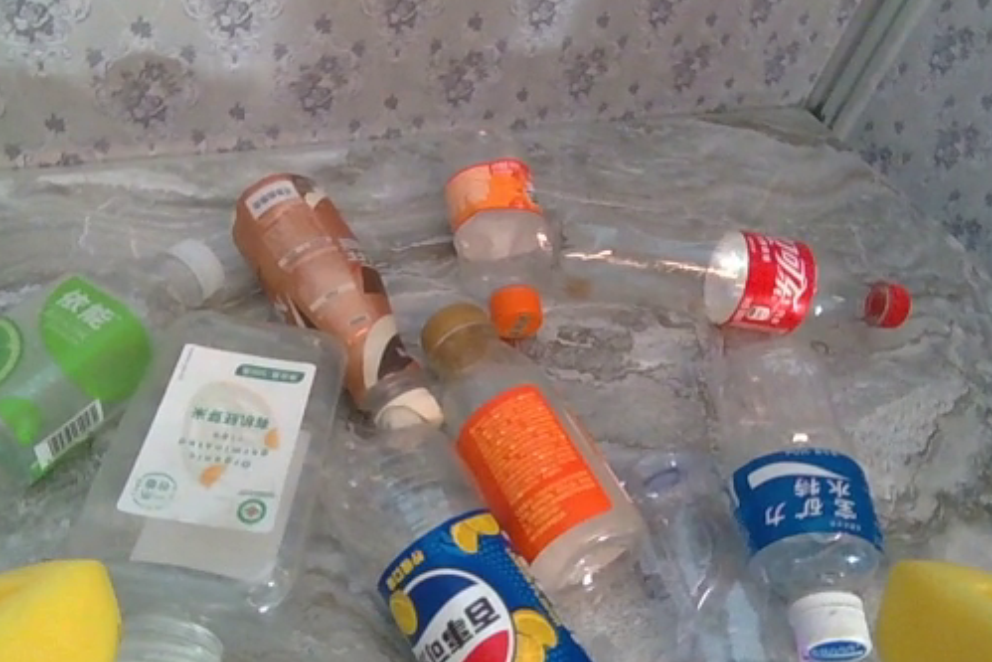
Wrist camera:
In the frame, the orange bottle at (539,476) relative to the green bottle at (38,368) is on the right.
Horizontal move in the image needed to bring the cola bottle at (762,277) to the green bottle at (38,368): left.
To reach the blue bottle at (808,515), the green bottle at (38,368) would have to move horizontally in the image, toward the right.
The blue-labelled Pepsi bottle at (480,635), compared to the white-label bottle at (213,458), appears on the right side in the image.
The vertical direction in the picture that takes the blue bottle at (808,515) to the cola bottle at (762,277) is up.
